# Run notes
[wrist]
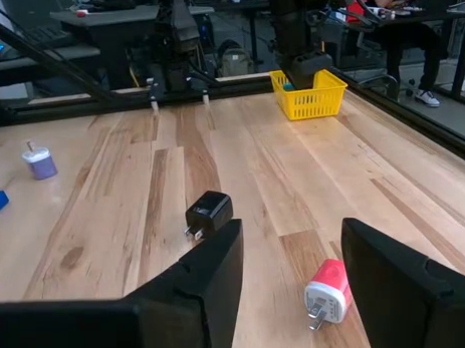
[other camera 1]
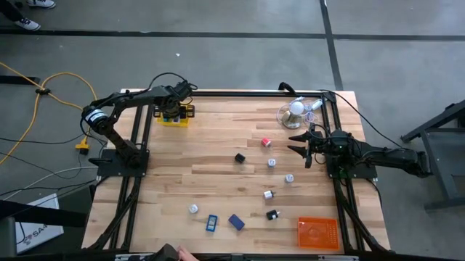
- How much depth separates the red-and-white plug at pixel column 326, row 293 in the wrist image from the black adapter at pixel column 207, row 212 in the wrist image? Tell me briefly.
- By about 102 mm.
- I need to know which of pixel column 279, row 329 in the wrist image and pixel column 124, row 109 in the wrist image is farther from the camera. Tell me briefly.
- Looks like pixel column 124, row 109 in the wrist image.
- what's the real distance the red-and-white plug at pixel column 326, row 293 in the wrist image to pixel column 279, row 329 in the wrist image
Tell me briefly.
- I'd say 47 mm.
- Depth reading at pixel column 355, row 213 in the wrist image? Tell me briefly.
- Roughly 337 mm from the viewpoint.
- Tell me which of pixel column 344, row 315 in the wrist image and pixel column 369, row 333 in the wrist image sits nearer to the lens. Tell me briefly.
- Pixel column 369, row 333 in the wrist image is closer to the camera.
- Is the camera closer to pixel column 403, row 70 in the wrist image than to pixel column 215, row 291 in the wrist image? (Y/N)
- N
